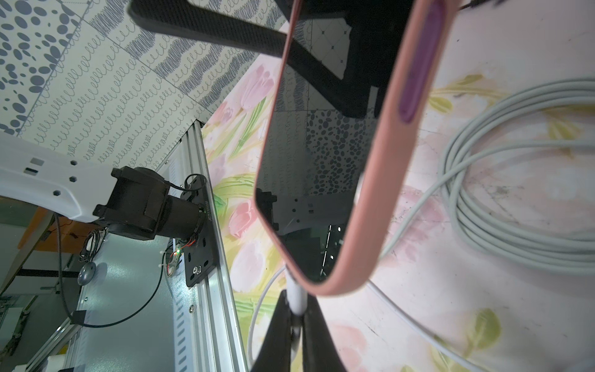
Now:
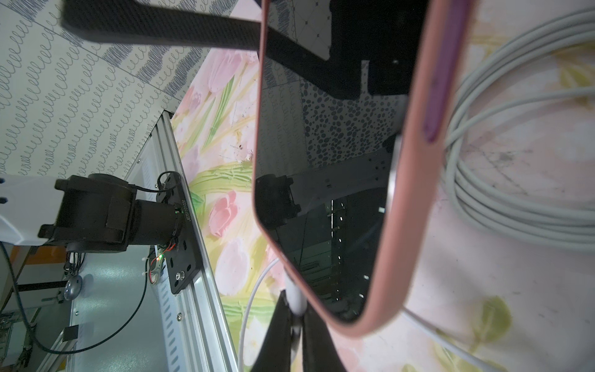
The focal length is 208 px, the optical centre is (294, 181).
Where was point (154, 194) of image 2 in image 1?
[181, 193]
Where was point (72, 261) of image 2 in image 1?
[88, 248]
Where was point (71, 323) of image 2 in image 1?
[78, 308]
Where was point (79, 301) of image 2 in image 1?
[90, 288]
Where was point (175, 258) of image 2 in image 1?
[193, 253]
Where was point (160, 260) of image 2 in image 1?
[177, 255]
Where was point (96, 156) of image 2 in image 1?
[130, 153]
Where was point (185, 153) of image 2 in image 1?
[212, 160]
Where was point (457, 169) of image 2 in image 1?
[459, 196]
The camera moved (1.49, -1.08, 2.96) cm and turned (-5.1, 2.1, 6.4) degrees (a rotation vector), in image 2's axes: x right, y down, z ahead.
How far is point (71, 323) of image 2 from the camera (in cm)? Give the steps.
In image 1: (78, 308)
Lens distortion: small, but non-square pixels can throw off triangulation
Estimated depth ≈ 56.9 cm
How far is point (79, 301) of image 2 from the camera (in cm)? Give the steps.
In image 1: (90, 288)
Lens distortion: small, but non-square pixels can throw off triangulation
Estimated depth ≈ 57.2 cm
